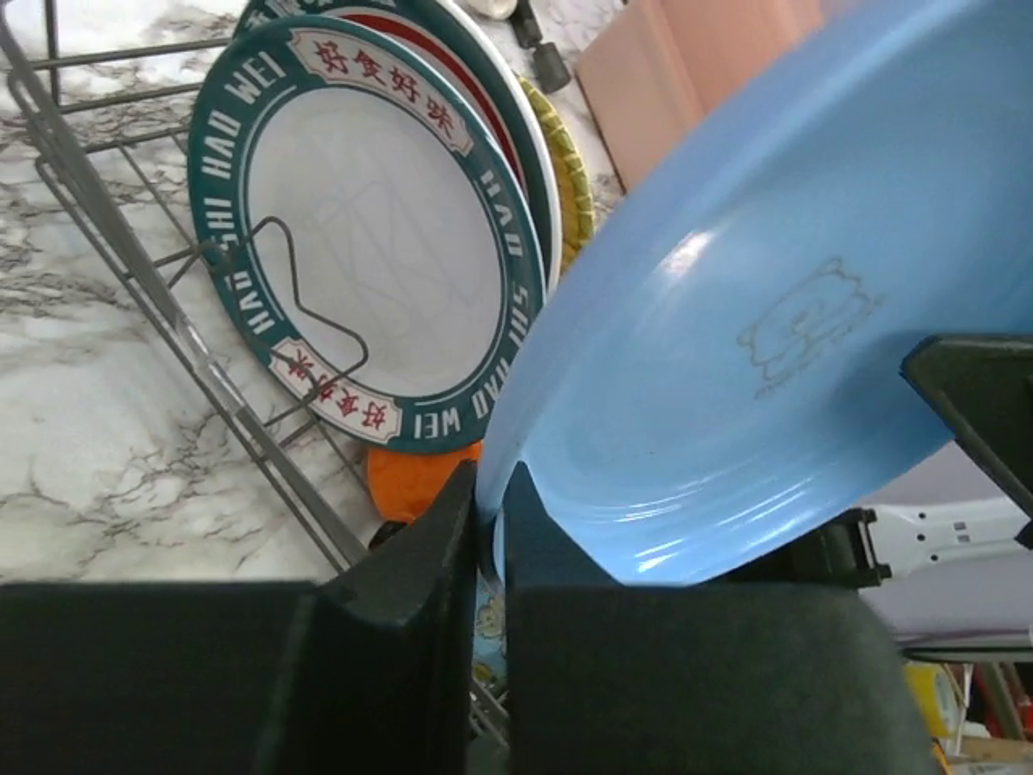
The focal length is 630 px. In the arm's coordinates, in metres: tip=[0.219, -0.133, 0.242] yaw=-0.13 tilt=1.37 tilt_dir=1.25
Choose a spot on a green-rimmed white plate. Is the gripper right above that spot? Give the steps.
Green-rimmed white plate: pixel (328, 133)
Where the gripper would land: (190, 577)
Gap right in the picture ≈ -0.016 m (measured in the arm's xy plane; from this camera angle, the point appears right of the landing spot)
Gap up in the picture ≈ 0.175 m
Picture right, in the arm's axes = (cos(yaw), sin(yaw)) = (cos(-0.13), sin(-0.13)) = (0.992, -0.130)
Picture up, in the arm's axes = (-sin(yaw), cos(yaw)) = (0.130, 0.992)
Move = gap right * picture right + gap up * picture up = -0.016 * (0.992, -0.130) + 0.175 * (0.130, 0.992) = (0.007, 0.176) m
New position = tip + move = (0.219, -0.133) + (0.007, 0.176) = (0.226, 0.043) m
Distance to move = sqrt(0.007^2 + 0.176^2) = 0.176 m
Lined up (within 0.02 m)? 0.176 >= 0.02, so no
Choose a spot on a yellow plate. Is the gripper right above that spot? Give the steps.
Yellow plate: pixel (572, 178)
Where the gripper would land: (190, 577)
Gap right in the picture ≈ 0.091 m
Gap up in the picture ≈ 0.183 m
Picture right, in the arm's axes = (cos(yaw), sin(yaw)) = (cos(-0.13), sin(-0.13)) = (0.992, -0.130)
Picture up, in the arm's axes = (-sin(yaw), cos(yaw)) = (0.130, 0.992)
Move = gap right * picture right + gap up * picture up = 0.091 * (0.992, -0.130) + 0.183 * (0.130, 0.992) = (0.114, 0.170) m
New position = tip + move = (0.219, -0.133) + (0.114, 0.170) = (0.333, 0.037) m
Distance to move = sqrt(0.114^2 + 0.170^2) = 0.205 m
Lined up (within 0.02 m)? 0.205 >= 0.02, so no
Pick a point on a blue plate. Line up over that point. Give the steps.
Blue plate: pixel (707, 396)
Where the gripper would land: (190, 577)
Gap right in the picture ≈ 0.059 m
Gap up in the picture ≈ 0.029 m
Picture right, in the arm's axes = (cos(yaw), sin(yaw)) = (cos(-0.13), sin(-0.13)) = (0.992, -0.130)
Picture up, in the arm's axes = (-sin(yaw), cos(yaw)) = (0.130, 0.992)
Move = gap right * picture right + gap up * picture up = 0.059 * (0.992, -0.130) + 0.029 * (0.130, 0.992) = (0.062, 0.021) m
New position = tip + move = (0.219, -0.133) + (0.062, 0.021) = (0.281, -0.112) m
Distance to move = sqrt(0.062^2 + 0.021^2) = 0.065 m
Lined up to begin with (within 0.02 m)? 0.065 >= 0.02, so no
